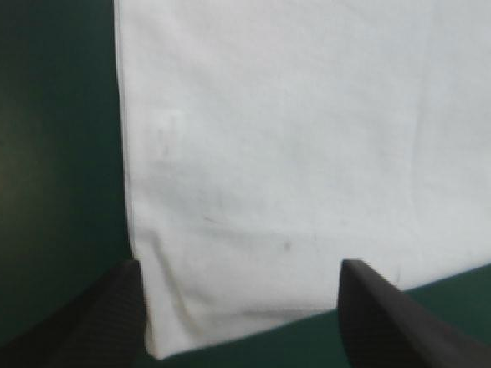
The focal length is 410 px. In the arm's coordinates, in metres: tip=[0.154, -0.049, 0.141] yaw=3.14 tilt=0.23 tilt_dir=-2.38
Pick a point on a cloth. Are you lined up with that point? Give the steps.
Cloth: pixel (304, 135)
Where the gripper would land: (221, 227)
Offset right in the image ≈ 0.038 m
Offset up in the image ≈ 0.037 m
Image right, in the arm's axes = (cos(yaw), sin(yaw)) = (cos(3.14), sin(3.14)) = (-1.000, 0.002)
Image up, in the arm's axes = (-sin(yaw), cos(yaw)) = (-0.002, -1.000)
Move = offset right × image right + offset up × image up = 0.038 × (-1.000, 0.002) + 0.037 × (-0.002, -1.000) = (-0.038, -0.037) m
New position = tip + move = (0.154, -0.049) + (-0.038, -0.037) = (0.116, -0.086) m
Length of the move = √((-0.038)² + (-0.037)²) = 0.053 m
Lined up (within 0.02 m)? 0.053 ≥ 0.02, so no
